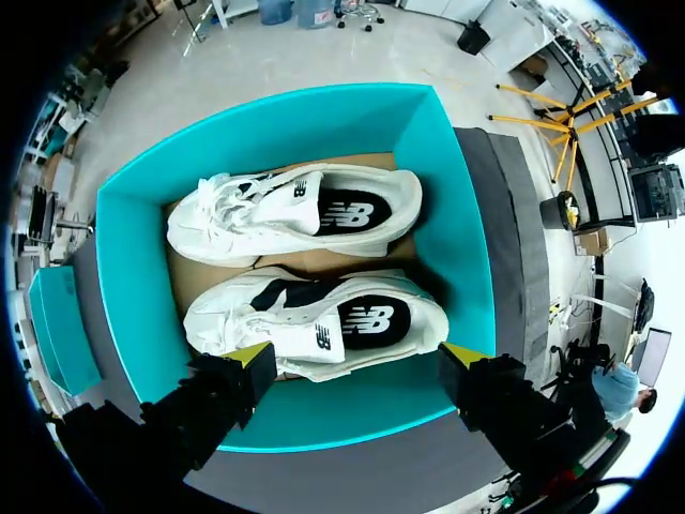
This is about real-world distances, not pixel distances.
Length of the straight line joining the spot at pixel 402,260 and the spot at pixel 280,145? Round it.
The 3D distance between the spot at pixel 402,260 and the spot at pixel 280,145 comes to 20 cm.
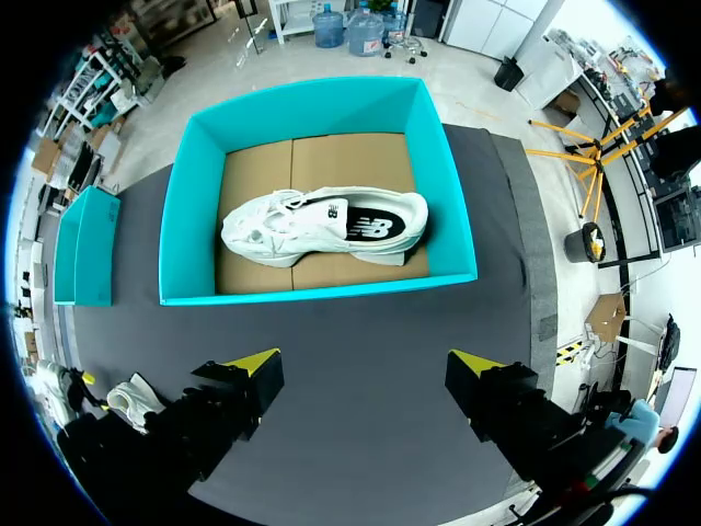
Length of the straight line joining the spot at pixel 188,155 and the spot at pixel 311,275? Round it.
The 3D distance between the spot at pixel 188,155 and the spot at pixel 311,275 comes to 28 cm.
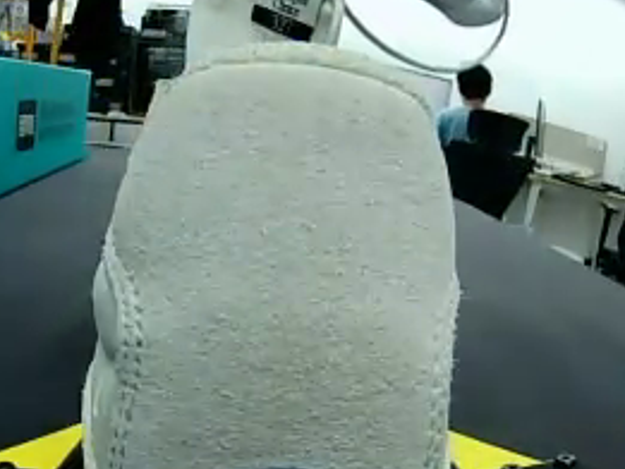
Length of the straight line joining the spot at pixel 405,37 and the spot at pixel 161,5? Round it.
The 3D distance between the spot at pixel 405,37 and the spot at pixel 161,5 comes to 155 cm.
